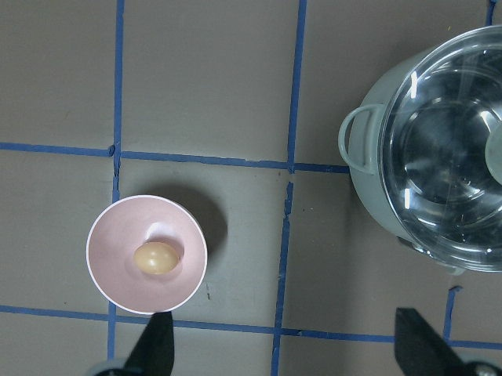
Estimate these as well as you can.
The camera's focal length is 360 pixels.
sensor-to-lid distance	17.7 in.
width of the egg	2.3 in.
